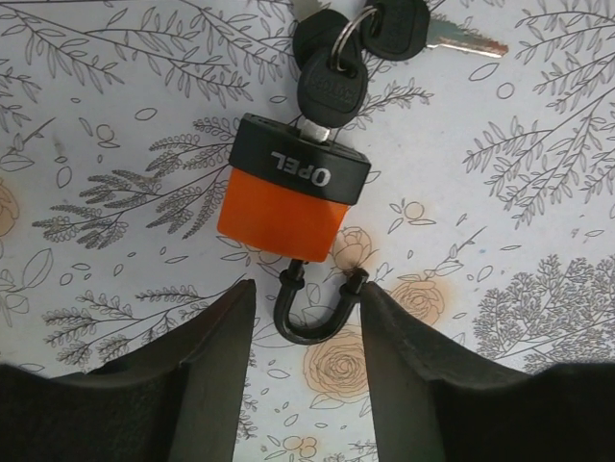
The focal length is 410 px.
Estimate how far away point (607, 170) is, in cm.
16.6
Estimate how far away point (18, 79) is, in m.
0.140
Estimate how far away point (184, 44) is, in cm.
14.0
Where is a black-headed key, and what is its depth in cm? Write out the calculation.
Location: (331, 87)
Endpoints: (317, 124), (344, 56)
Size in pixels = √((344 − 317)² + (124 − 56)²) = 73 px
Real size ≈ 2.3 cm
Depth = focal length × real size ÷ size in pixels = 410 × 2.3 ÷ 73 = 12.9 cm
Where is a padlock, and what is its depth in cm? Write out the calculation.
Location: (296, 177)
Endpoints: (232, 172), (345, 212)
Size in pixels = √((345 − 232)² + (212 − 172)²) = 120 px
Real size ≈ 4.1 cm
Depth = focal length × real size ÷ size in pixels = 410 × 4.1 ÷ 120 = 14.0 cm
